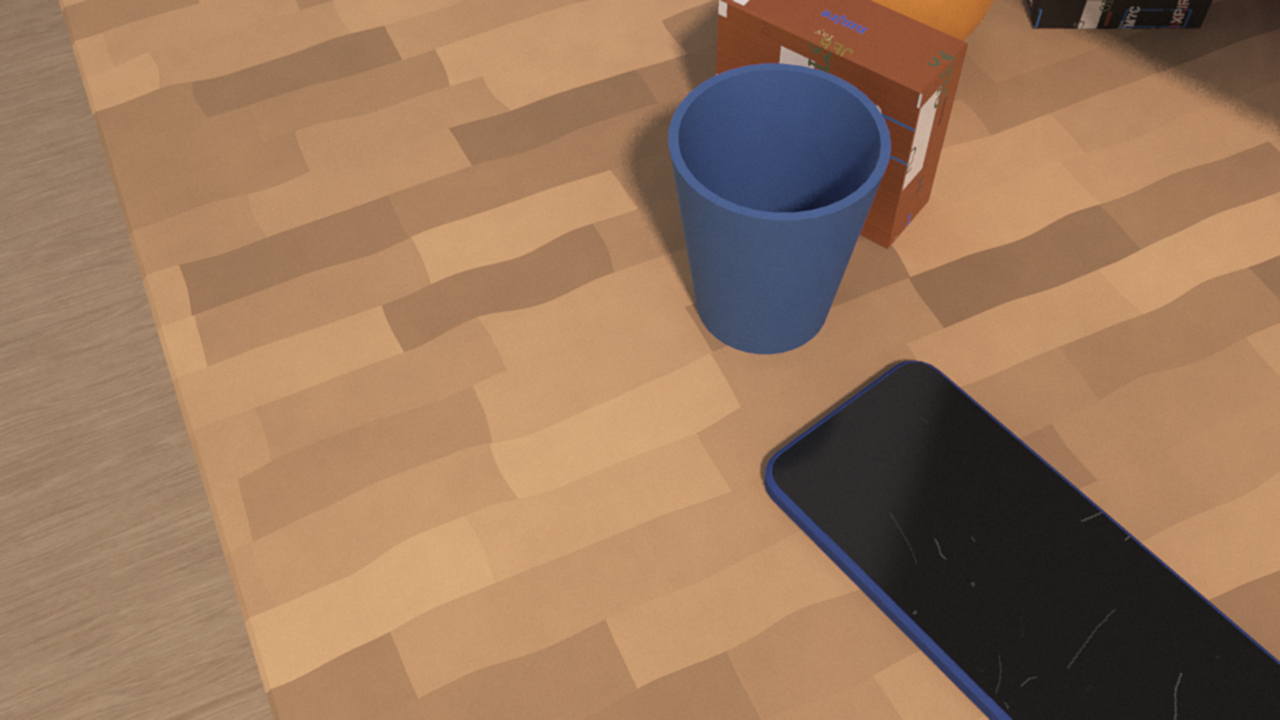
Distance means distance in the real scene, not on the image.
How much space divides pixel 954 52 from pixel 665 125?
13.0cm

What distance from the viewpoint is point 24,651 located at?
1348 millimetres

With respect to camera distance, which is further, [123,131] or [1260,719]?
[123,131]

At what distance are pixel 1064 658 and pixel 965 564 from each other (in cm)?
3.8

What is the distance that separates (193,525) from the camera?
143.5cm

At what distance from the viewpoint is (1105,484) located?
39.6 cm

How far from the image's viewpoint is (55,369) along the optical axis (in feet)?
5.15

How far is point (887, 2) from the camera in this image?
0.46 m

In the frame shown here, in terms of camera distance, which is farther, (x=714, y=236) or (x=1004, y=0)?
(x=1004, y=0)

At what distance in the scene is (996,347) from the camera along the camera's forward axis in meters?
0.43

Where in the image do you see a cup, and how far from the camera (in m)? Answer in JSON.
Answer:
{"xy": [774, 167], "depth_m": 0.423}

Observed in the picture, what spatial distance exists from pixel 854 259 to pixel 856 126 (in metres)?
0.07

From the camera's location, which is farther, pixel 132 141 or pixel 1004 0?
pixel 1004 0

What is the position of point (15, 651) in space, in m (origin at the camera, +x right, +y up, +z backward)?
(-0.678, -0.316, -1.348)

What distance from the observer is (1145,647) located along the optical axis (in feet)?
1.17

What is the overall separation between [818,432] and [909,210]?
0.10 metres

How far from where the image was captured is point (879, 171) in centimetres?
36.8

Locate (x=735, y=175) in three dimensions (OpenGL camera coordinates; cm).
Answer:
(3.2, 6.3, -42.3)
